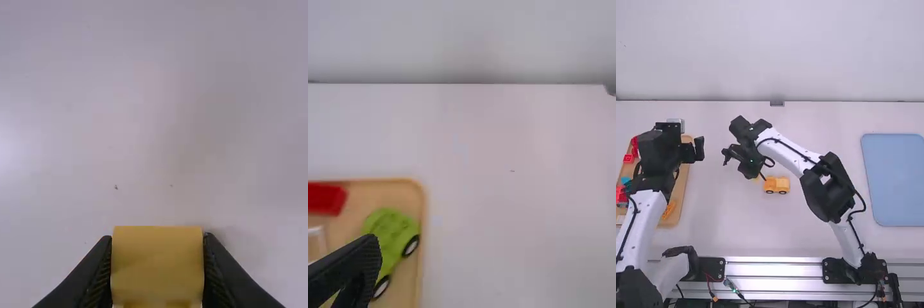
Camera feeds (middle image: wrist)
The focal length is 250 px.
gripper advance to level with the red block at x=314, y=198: 17.3 centimetres.
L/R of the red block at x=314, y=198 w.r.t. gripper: Left.
